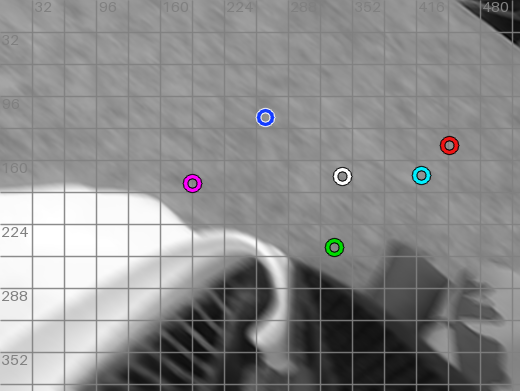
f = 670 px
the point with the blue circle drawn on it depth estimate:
31 cm
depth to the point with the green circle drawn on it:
29 cm
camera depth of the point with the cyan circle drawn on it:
33 cm
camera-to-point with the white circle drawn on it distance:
31 cm
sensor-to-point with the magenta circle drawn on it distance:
28 cm
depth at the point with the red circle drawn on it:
34 cm
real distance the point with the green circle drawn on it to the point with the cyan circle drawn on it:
7 cm
